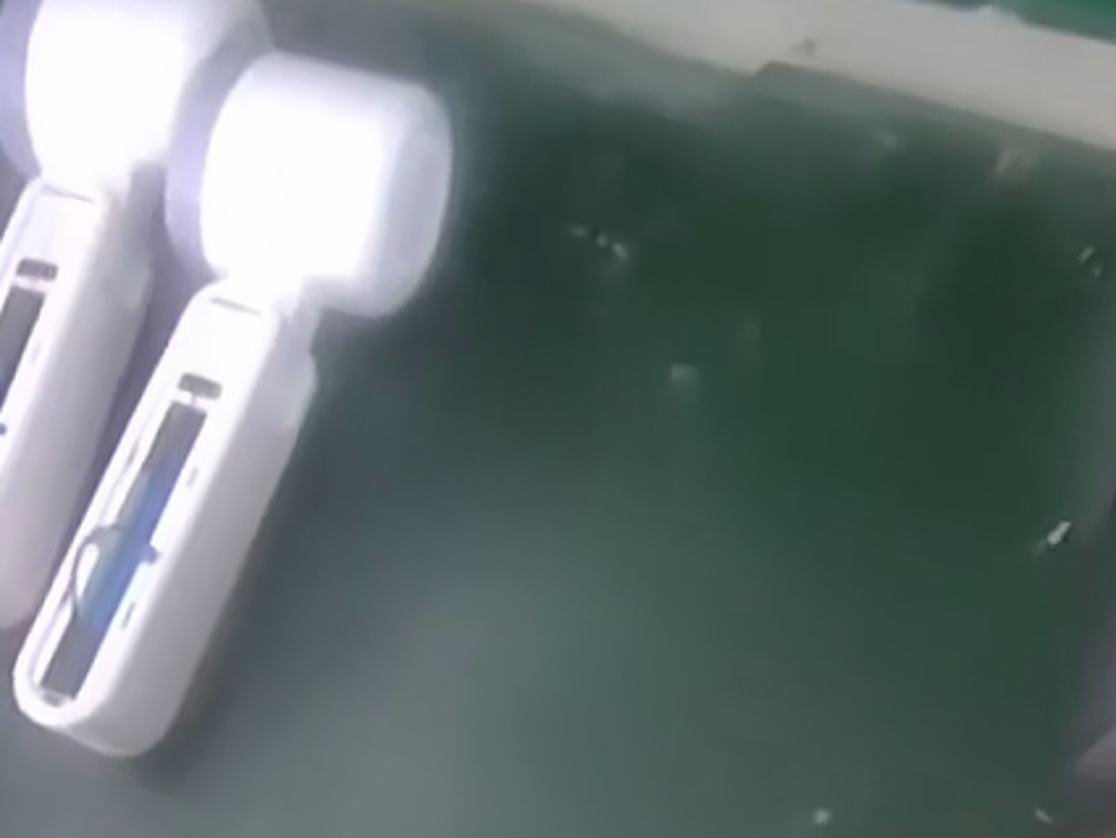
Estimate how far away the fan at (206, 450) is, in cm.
34.4
